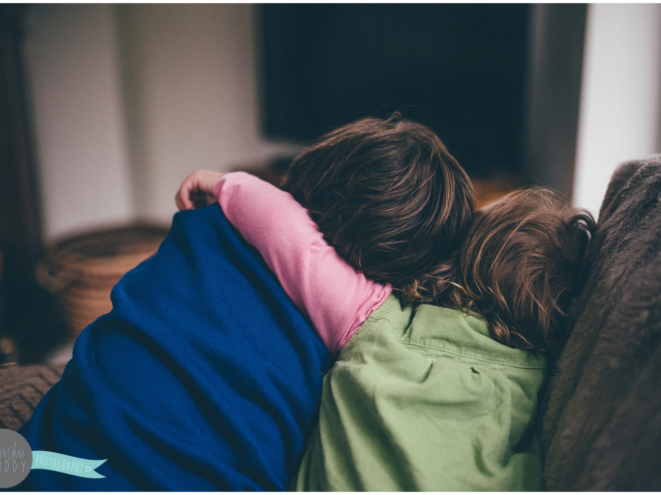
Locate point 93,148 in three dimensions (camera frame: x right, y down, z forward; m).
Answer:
(-1.12, -0.47, 2.07)

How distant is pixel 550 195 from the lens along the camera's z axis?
1.97 feet

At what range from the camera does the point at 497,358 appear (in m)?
0.49

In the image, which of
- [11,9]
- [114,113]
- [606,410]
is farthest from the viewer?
[114,113]

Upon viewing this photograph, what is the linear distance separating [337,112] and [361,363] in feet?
5.00

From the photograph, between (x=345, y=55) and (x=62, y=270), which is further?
(x=345, y=55)

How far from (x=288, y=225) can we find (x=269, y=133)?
5.45ft

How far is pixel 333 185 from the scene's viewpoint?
601 mm

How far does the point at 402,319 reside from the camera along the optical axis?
1.75 ft

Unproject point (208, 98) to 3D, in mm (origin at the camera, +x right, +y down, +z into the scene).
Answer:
(-616, -754, 2202)

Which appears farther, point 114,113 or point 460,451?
point 114,113

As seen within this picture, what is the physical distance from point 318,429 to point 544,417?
24 centimetres

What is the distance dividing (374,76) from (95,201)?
145 centimetres

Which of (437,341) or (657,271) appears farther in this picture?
(437,341)

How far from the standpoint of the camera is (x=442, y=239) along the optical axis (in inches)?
23.5

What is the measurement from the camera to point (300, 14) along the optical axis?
1.87m

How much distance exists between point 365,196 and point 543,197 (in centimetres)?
24

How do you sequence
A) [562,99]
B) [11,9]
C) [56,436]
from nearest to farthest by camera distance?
[56,436], [562,99], [11,9]

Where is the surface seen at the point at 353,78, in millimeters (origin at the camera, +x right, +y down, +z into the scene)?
(94, -681, 1747)

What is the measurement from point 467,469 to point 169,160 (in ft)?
7.32

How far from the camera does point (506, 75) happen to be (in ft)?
4.53

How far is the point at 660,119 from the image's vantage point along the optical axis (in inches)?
43.0

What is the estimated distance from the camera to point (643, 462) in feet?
1.08
